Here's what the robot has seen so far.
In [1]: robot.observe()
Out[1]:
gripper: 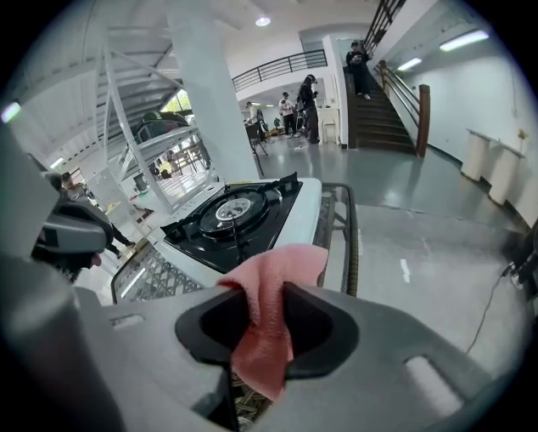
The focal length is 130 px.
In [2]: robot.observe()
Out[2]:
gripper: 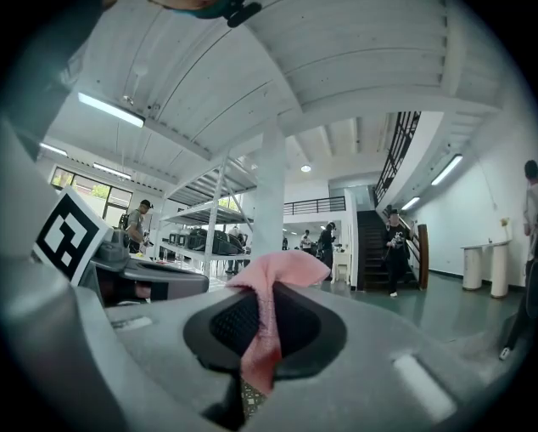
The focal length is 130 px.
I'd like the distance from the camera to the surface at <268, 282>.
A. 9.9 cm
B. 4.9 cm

A. 9.9 cm

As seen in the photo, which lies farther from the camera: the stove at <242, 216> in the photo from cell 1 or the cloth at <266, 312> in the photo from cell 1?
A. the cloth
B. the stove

B. the stove

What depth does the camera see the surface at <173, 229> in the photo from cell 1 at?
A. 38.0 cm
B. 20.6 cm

B. 20.6 cm

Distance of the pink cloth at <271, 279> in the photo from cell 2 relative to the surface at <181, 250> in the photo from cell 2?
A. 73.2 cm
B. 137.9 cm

B. 137.9 cm

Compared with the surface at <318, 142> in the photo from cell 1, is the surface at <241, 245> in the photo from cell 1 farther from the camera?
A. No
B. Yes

A. No

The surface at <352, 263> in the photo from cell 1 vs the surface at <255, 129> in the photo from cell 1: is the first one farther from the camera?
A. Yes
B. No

B. No

